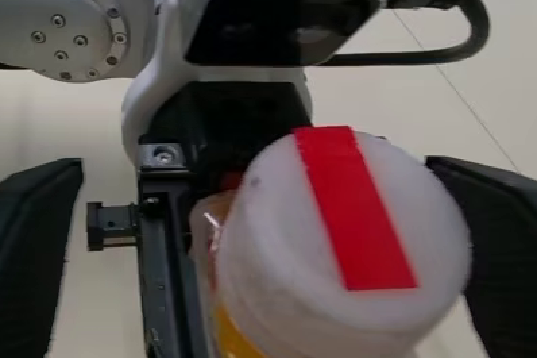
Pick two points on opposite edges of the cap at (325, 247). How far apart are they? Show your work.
Actual size ~ 3.4 cm
Opposite edges: (234, 202), (448, 309)
Size in pixels = sqrt((448 - 234)**2 + (309 - 202)**2) = 239 px
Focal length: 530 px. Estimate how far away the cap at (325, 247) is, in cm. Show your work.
Depth = focal length * actual size / size in pixels = 530 * 3.4 / 239 = 7.5 cm
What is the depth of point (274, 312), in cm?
7.5
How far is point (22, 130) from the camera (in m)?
0.319
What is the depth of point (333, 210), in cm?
7.9
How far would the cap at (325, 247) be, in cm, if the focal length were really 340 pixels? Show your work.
Depth = focal length * actual size / size in pixels = 340 * 3.4 / 239 = 4.8 cm
